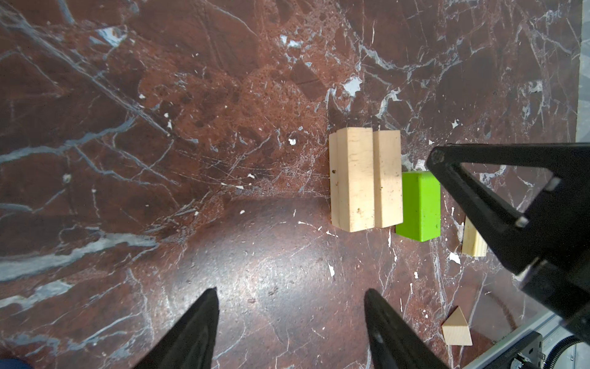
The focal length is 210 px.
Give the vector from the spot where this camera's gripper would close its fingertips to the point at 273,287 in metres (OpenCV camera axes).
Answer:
(-0.016, 0.027, 0.073)

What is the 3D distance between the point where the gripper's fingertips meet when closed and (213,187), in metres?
0.09

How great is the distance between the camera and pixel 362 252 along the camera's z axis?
204 millimetres

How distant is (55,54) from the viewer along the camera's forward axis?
4.35 inches

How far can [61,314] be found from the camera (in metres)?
0.12

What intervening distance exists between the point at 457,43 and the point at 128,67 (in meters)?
0.33

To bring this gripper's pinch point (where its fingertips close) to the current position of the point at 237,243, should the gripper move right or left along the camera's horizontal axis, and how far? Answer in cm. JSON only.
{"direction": "left", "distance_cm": 4.1}

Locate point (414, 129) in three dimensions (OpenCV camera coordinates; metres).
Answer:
(0.131, -0.055, 0.225)

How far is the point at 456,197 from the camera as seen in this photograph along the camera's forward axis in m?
0.14

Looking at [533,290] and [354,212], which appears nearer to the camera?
[533,290]

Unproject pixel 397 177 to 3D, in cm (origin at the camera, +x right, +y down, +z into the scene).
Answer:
(8.9, -0.5, 17.7)

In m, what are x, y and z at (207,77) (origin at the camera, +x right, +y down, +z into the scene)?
(-0.059, -0.067, 0.140)

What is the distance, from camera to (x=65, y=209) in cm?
11.5

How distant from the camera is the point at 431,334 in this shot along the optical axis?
0.834 feet

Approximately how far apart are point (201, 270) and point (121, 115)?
0.341 ft

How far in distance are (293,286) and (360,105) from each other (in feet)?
0.53

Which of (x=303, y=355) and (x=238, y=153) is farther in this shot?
(x=303, y=355)

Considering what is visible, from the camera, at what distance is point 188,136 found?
0.14m

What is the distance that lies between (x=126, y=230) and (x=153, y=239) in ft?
0.05

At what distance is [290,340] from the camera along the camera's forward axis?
176 millimetres

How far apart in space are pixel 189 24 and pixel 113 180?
0.339 feet

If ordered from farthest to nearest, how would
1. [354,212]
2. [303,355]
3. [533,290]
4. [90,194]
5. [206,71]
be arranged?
[303,355] > [354,212] > [206,71] > [90,194] > [533,290]

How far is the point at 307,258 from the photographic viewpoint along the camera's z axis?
0.587ft

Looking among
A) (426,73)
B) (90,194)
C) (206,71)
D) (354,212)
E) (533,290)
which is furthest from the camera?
(426,73)

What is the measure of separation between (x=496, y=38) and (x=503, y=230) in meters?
0.31

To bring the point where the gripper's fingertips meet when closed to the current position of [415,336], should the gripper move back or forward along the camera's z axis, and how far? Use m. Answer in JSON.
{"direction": "back", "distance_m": 0.027}

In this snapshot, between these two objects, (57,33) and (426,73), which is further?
(426,73)
